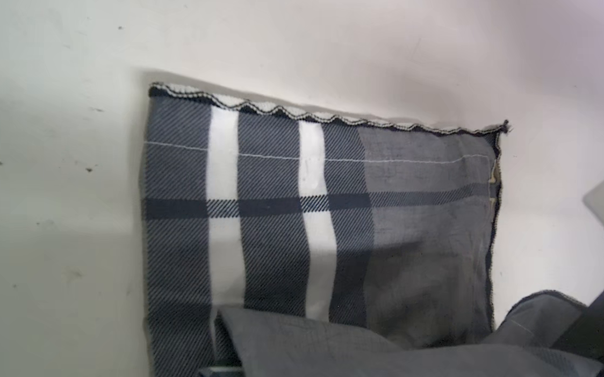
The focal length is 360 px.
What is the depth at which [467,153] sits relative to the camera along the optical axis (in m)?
0.237

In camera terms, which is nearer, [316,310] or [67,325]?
[67,325]

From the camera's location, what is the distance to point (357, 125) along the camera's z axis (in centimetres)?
19.4

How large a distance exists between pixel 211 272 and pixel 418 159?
134mm

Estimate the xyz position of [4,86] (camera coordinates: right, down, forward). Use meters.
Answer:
(-0.097, -0.030, 0.124)

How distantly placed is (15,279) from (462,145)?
23.5 cm

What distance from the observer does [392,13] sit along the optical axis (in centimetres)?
22.3

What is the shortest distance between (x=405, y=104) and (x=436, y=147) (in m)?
0.032

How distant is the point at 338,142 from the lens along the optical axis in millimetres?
186

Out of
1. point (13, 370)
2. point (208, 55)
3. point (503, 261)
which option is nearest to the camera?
point (13, 370)

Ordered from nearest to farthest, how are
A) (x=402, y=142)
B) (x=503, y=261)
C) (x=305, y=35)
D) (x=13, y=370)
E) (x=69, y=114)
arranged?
(x=13, y=370) → (x=69, y=114) → (x=305, y=35) → (x=402, y=142) → (x=503, y=261)

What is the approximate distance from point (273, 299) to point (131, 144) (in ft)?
0.266

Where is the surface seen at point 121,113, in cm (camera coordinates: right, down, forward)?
(-6.7, -2.6, 14.0)

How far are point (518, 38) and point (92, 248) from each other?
1.070 feet

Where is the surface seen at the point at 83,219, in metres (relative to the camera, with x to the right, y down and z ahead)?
(-0.076, 0.011, 0.128)

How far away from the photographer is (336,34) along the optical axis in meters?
0.198

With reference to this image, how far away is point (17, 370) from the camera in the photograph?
0.366 ft

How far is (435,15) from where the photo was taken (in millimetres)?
243

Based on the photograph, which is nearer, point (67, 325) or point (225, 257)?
point (67, 325)

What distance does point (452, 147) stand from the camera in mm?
230

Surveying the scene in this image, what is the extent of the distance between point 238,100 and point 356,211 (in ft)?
0.250

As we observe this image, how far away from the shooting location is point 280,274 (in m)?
0.159

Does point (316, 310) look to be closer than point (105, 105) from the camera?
No
